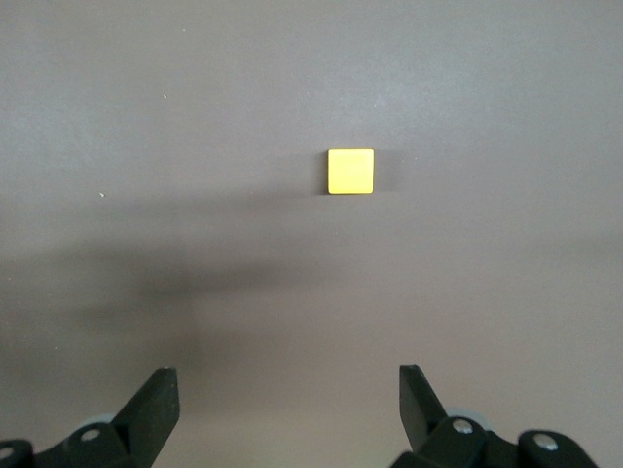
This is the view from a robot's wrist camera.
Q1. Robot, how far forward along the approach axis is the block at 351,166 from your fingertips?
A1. 293 mm.

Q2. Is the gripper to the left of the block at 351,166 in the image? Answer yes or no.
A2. Yes.

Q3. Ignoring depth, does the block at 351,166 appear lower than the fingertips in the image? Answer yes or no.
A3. No.

